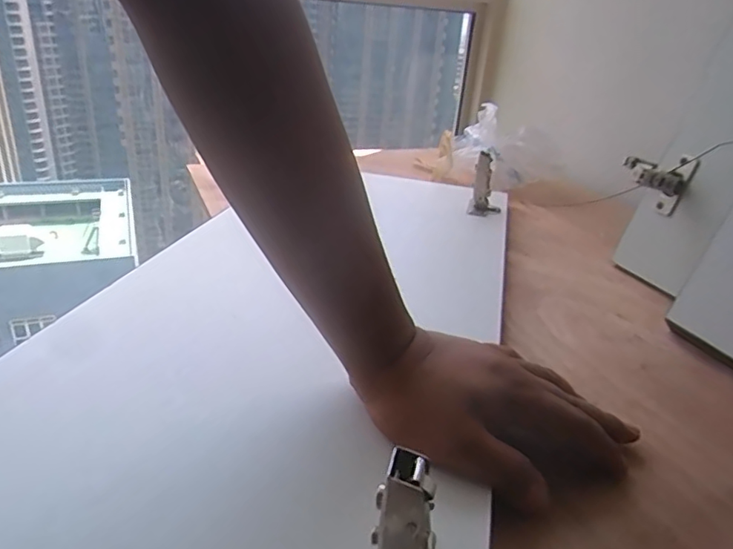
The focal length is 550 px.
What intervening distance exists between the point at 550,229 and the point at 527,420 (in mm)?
455

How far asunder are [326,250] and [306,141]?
6.3 centimetres

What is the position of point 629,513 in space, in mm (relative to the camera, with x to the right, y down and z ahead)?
(146, 133, 306)

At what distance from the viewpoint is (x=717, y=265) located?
2.011ft

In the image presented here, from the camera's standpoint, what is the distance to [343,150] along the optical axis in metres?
0.310

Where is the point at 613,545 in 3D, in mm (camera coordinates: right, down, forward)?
(128, 140, 285)

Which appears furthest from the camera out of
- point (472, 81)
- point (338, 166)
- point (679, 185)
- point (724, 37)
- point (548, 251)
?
point (472, 81)

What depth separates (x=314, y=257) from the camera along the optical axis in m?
0.316

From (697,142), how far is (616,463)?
1.258 ft

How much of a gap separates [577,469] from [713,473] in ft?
0.315

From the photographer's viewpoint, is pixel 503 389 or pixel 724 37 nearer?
pixel 503 389

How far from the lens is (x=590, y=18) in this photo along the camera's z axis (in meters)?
0.792

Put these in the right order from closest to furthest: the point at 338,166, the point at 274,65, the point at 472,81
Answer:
the point at 274,65, the point at 338,166, the point at 472,81

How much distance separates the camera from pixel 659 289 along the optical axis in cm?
55.6

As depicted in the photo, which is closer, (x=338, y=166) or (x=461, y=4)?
(x=338, y=166)

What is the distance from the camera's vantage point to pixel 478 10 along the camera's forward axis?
1.203 metres

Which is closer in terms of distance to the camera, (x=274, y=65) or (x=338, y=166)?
(x=274, y=65)

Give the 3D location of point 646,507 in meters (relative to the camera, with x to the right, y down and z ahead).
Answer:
(0.157, 0.131, 0.309)

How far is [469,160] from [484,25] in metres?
0.529

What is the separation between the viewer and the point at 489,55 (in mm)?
1184

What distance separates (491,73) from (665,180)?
0.722 metres

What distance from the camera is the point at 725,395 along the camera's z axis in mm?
401

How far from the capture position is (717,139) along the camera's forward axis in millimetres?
511
